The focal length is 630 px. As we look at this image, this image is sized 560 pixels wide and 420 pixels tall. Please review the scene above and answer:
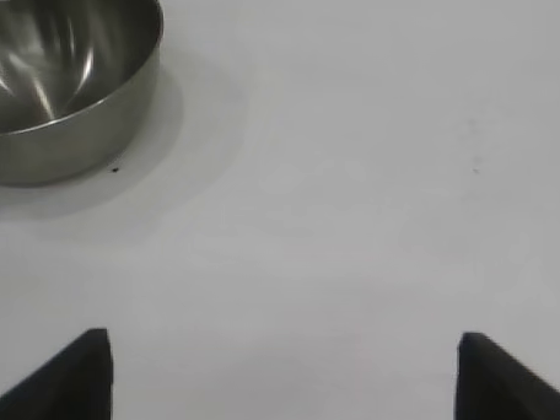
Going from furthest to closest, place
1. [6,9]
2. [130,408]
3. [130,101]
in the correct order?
[6,9] > [130,101] > [130,408]

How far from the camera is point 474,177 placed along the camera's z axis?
1.466 ft

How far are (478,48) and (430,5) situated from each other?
3.01 inches

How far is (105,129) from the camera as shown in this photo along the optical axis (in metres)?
0.418

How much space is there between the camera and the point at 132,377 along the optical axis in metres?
0.354

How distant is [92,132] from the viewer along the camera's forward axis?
41.0 centimetres

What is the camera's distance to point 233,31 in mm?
574

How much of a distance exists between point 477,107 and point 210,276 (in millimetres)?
254

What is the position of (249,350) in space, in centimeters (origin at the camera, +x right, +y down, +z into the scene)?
(-1.7, 8.1, 36.3)

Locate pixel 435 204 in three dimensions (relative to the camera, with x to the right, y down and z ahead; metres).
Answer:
(0.106, -0.004, 0.431)

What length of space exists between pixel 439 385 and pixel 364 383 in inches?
1.61

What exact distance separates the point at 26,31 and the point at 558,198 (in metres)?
0.422

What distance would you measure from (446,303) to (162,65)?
319 mm

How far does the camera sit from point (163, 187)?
1.474 ft

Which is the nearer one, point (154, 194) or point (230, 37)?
point (154, 194)

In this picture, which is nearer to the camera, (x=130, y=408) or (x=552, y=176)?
(x=130, y=408)

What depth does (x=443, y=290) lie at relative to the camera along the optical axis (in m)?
0.385

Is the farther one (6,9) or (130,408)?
(6,9)

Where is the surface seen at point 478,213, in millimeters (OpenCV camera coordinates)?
(134, 2, 425)

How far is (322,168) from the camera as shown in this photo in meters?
0.456

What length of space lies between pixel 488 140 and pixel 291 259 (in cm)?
18.3

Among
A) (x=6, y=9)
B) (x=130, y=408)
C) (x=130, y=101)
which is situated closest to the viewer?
(x=130, y=408)

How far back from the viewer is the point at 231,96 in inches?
20.23
